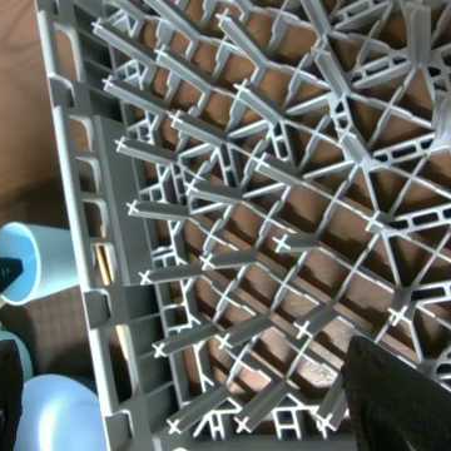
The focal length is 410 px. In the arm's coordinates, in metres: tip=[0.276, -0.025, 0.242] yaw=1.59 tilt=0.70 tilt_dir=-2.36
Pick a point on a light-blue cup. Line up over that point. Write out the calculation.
Light-blue cup: at (38, 244)
Going straight down, the gripper lands at: (351, 287)
Offset right in the picture ≈ -0.255 m
Offset up in the picture ≈ 0.031 m
Picture right, in the arm's axes = (cos(yaw), sin(yaw)) = (cos(1.59), sin(1.59)) = (-0.019, 1.000)
Picture up, in the arm's axes = (-sin(yaw), cos(yaw)) = (-1.000, -0.019)
Move = offset right · picture right + offset up · picture up = -0.255 · (-0.019, 1.000) + 0.031 · (-1.000, -0.019) = (-0.026, -0.256) m
New position = tip + move = (0.276, -0.025) + (-0.026, -0.256) = (0.250, -0.281) m
Length of the move = √((-0.026)² + (-0.256)²) = 0.257 m
Lined up before the move (within 0.02 m)? 0.257 ≥ 0.02, so no
